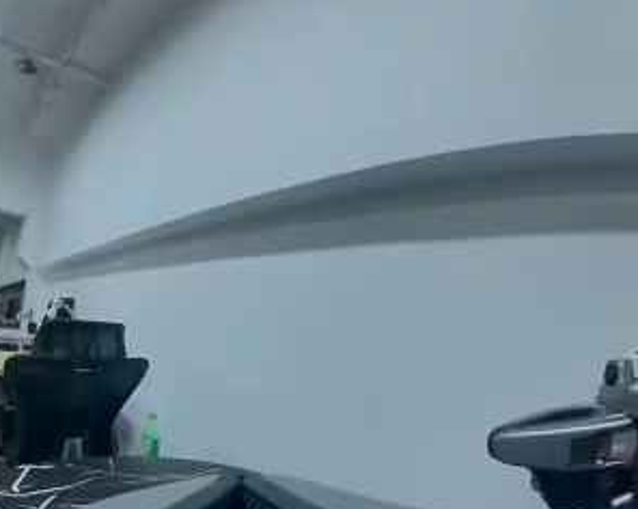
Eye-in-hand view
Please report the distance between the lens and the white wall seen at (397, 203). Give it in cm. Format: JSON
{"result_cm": 99.2}

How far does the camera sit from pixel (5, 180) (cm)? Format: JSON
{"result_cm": 262.6}

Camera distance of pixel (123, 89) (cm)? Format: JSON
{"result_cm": 211.6}

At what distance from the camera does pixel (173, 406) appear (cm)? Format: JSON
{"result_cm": 128.0}

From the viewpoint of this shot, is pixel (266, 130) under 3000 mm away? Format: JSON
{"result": true}

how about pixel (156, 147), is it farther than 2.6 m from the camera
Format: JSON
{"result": false}

